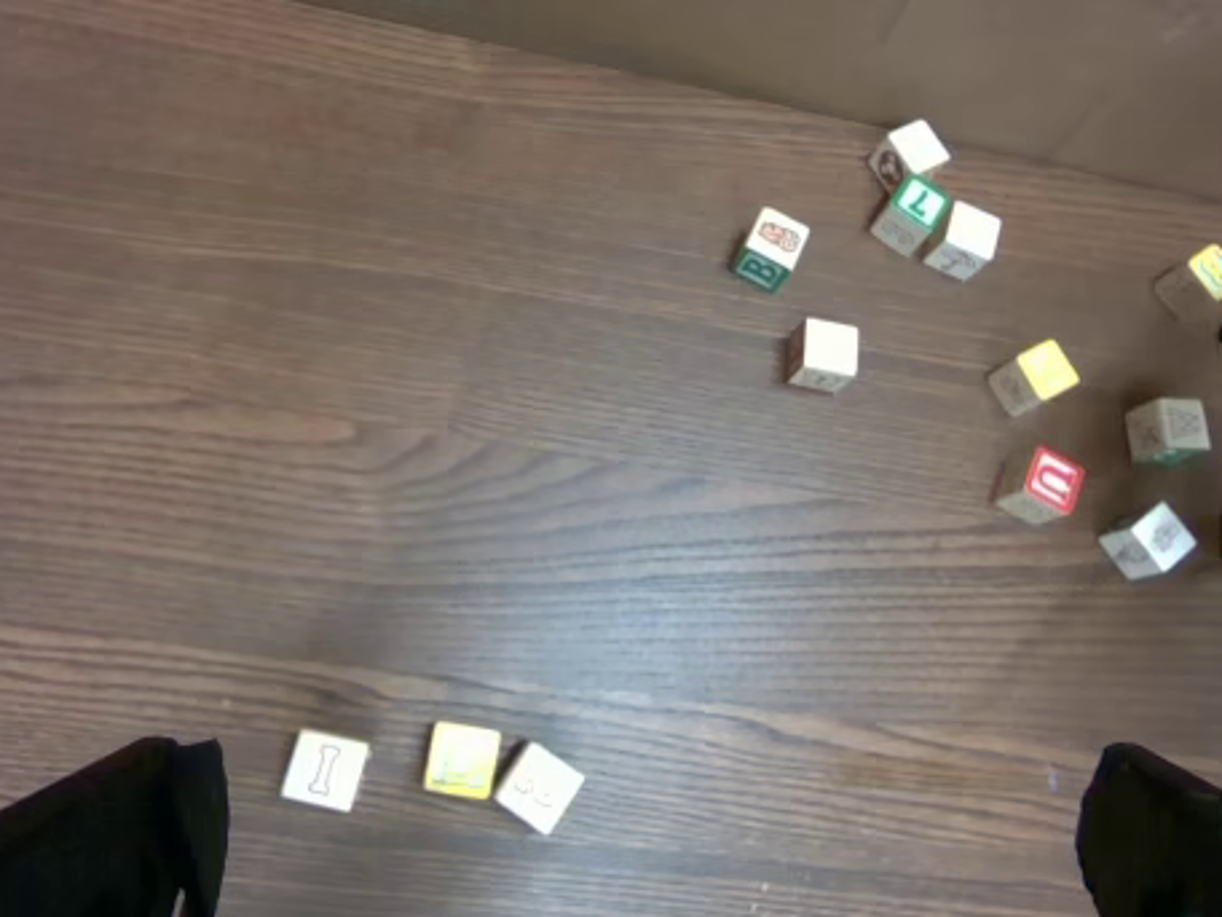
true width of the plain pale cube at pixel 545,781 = 31 mm
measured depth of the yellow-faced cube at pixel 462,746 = 390 mm
